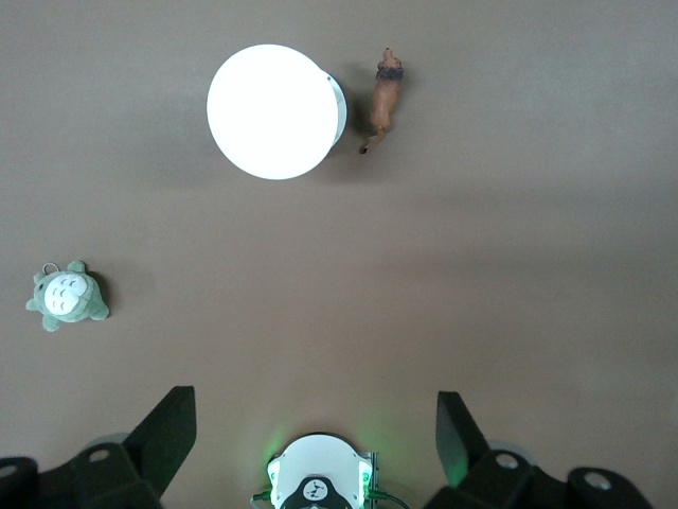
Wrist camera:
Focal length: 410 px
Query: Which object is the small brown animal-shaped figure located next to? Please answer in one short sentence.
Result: The brown animal-shaped figure is next to the bright white round object.
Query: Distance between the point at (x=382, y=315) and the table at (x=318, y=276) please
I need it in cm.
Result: 12.3 cm.
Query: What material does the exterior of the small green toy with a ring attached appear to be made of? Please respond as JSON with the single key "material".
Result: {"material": "plush fabric"}
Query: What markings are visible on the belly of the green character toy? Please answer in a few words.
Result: Small dark marks on a white patch
